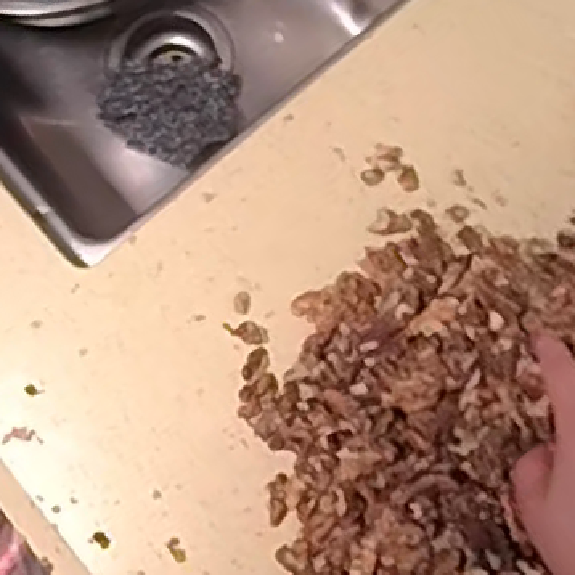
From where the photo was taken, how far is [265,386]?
513 millimetres

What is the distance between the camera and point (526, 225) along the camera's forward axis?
1.773 feet

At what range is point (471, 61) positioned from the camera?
561mm

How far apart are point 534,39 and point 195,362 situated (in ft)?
0.936

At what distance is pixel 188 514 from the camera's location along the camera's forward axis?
0.505 metres

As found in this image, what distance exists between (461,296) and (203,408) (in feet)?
0.504

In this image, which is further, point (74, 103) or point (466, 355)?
point (74, 103)

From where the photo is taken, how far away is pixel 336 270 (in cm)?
52.9

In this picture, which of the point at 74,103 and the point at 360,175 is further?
the point at 74,103

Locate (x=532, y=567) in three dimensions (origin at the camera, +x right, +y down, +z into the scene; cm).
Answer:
(11.9, 13.6, 48.1)

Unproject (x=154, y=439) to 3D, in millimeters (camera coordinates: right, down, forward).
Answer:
(-72, 82, 511)

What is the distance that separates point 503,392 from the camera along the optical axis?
1.611 ft

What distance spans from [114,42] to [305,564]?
50.2cm

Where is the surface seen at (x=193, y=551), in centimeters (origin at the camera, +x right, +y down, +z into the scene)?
(-5.0, 13.8, 50.2)

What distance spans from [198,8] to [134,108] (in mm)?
124

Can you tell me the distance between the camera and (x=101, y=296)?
522 millimetres

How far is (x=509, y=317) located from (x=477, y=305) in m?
0.019

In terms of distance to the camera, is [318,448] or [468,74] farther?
[468,74]

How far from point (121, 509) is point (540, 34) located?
0.374 m

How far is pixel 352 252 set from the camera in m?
0.530

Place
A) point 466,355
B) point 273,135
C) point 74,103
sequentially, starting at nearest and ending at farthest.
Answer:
point 466,355, point 273,135, point 74,103

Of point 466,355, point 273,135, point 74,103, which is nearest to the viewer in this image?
point 466,355

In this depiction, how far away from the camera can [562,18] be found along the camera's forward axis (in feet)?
1.890
